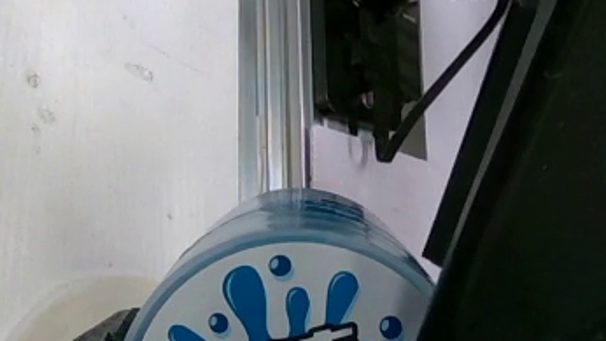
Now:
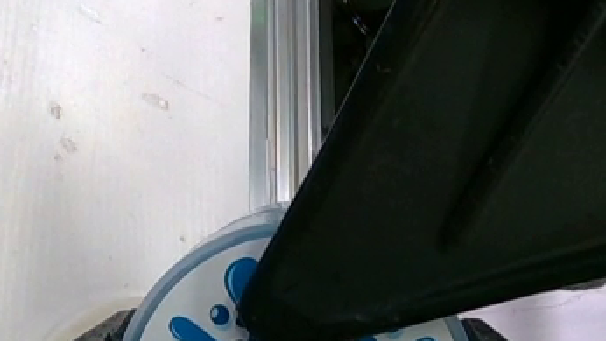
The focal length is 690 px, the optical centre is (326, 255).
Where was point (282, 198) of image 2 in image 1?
[275, 183]
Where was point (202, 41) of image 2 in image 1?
[188, 10]
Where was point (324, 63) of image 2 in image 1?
[316, 37]
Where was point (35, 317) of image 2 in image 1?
[13, 297]
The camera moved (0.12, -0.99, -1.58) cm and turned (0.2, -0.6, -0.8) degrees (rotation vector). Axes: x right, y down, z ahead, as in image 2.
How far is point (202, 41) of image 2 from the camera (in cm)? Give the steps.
Same point in image 1: (188, 10)
Lens distortion: small
Corrected for the turn = (188, 10) rotated by (-0.2, 0.6, 0.8) degrees = (199, 11)
Parallax in y = 11 - 41 = -30 px
Pixels from centre = 11 - 255 = -244 px
Depth = (focal length * move down - pixels from centre * move ahead) / parallax = (690 * (-0.99) - (-244) * (-1.58)) / (-30) = (-683.1 - 385.52) / (-30) = -1068.62 / (-30) = 35.6 cm
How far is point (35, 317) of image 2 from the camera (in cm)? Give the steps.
Same point in image 1: (13, 297)
Lens distortion: small
Corrected for the turn = (13, 297) rotated by (-0.2, 0.6, 0.8) degrees = (21, 295)
Parallax in y = 295 - 317 = -22 px
Pixels from centre = 295 - 255 = 40 px
Depth = (focal length * move down - pixels from centre * move ahead) / parallax = (690 * (-0.99) - 40 * (-1.58)) / (-22) = (-683.1 - (-63.2)) / (-22) = -619.9 / (-22) = 28.2 cm
